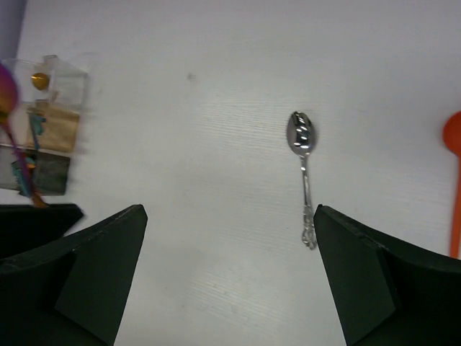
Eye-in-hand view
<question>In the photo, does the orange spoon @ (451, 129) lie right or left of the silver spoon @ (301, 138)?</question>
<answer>right</answer>
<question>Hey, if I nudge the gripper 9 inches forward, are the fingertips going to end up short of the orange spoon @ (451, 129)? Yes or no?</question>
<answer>no</answer>
